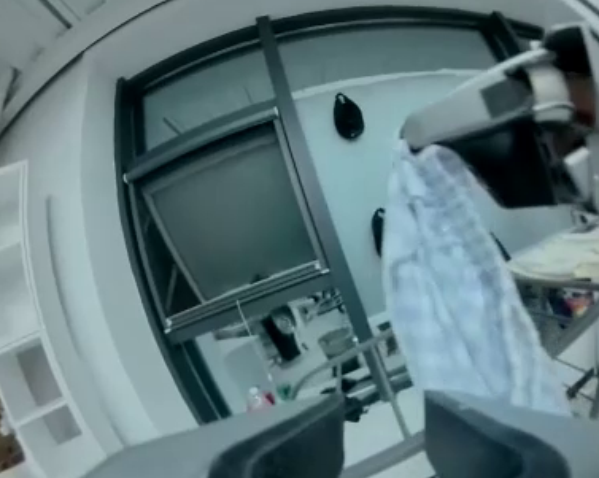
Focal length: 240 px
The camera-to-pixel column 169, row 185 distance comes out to 130.6 centimeters.
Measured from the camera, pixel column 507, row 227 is 101.1 centimeters away.
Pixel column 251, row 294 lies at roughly 106.0 centimeters from the camera.
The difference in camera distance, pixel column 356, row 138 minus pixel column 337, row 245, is 15.3 centimeters.
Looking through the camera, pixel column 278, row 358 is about 123.1 centimeters away.
